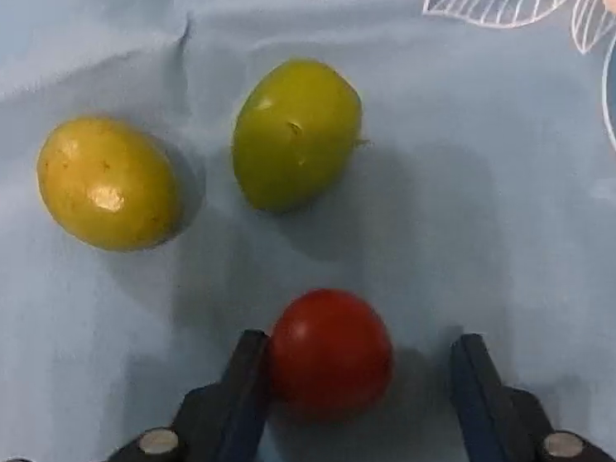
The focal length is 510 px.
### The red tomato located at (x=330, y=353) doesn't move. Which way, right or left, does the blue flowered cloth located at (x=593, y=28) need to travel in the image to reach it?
left

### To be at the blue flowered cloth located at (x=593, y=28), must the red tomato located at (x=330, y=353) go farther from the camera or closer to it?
farther

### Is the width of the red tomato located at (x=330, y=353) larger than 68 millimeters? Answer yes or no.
no

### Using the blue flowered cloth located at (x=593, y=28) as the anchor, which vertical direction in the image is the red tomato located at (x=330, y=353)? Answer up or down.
down

